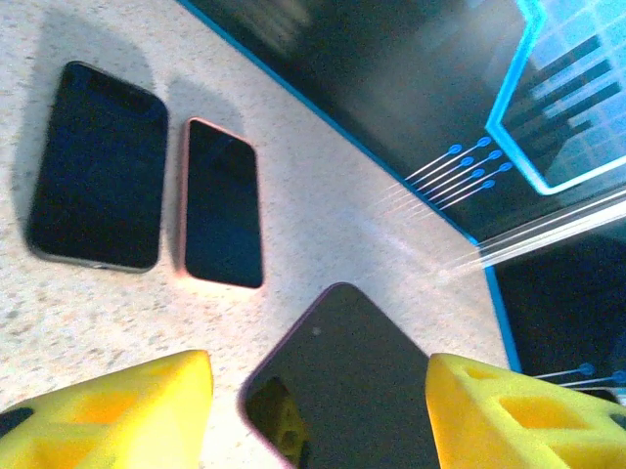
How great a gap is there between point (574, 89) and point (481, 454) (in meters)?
0.600

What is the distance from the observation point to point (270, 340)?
0.299 metres

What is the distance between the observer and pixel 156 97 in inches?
12.19

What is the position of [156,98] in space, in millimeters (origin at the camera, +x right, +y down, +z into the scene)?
(-128, -111, 308)

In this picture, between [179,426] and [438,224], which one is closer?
[179,426]

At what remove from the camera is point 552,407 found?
0.223 ft

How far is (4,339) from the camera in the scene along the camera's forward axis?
185mm

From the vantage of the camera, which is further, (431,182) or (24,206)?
(431,182)

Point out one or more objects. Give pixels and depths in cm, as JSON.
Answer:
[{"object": "pink-rimmed phone", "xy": [223, 205], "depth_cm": 30.9}, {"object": "black phone", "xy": [98, 166], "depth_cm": 24.7}]

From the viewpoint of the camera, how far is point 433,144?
59.1cm

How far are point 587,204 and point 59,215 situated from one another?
0.784 metres

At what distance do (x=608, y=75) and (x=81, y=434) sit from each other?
2.142 ft

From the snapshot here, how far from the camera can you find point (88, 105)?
262 mm

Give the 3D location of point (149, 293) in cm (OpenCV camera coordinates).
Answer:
(-10.6, 3.9, 24.6)

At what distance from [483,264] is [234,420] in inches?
24.44

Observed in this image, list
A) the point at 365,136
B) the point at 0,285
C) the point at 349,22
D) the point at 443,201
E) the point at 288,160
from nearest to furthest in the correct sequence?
the point at 0,285 → the point at 288,160 → the point at 349,22 → the point at 365,136 → the point at 443,201

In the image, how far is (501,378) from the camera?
75 mm

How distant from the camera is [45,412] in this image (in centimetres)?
6.4
